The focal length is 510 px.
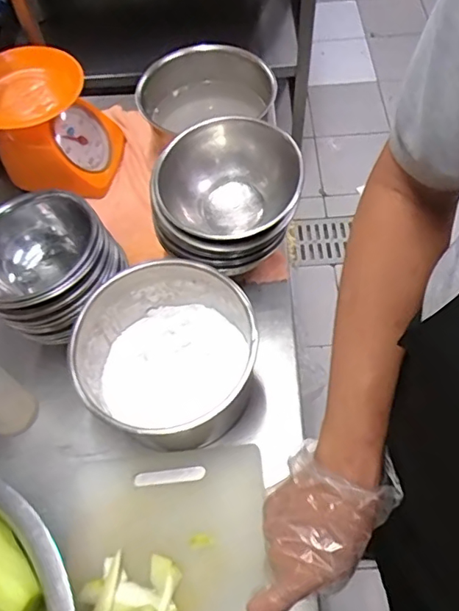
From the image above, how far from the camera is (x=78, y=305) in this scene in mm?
578

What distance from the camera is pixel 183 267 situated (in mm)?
593

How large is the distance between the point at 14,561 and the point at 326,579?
0.848 feet

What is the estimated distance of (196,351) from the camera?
655 millimetres

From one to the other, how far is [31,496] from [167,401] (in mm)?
180

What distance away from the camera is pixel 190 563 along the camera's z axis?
0.529 metres

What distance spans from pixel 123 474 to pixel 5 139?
1.692 feet

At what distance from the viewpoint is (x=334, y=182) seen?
6.656 feet

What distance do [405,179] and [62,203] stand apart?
1.337 ft

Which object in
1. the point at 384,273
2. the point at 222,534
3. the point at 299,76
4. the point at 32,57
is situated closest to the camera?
the point at 384,273

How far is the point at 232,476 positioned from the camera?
1.874 ft

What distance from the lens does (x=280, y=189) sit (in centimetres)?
62.0

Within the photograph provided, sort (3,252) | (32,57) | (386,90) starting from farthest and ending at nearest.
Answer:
(386,90) → (32,57) → (3,252)

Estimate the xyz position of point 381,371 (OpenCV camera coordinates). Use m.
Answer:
(0.126, 0.055, 0.421)

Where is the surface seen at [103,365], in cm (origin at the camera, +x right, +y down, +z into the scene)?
(-15.4, 7.3, 63.9)

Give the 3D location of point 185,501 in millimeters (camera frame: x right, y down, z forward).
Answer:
(-47, 212, 564)

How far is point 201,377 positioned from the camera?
0.640 metres

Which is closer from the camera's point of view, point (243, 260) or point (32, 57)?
point (243, 260)

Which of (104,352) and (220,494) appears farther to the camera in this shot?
(104,352)

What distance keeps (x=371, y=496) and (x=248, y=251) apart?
30.7 centimetres

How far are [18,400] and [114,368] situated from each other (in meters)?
0.117

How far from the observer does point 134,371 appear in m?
0.640

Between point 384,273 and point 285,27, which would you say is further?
point 285,27
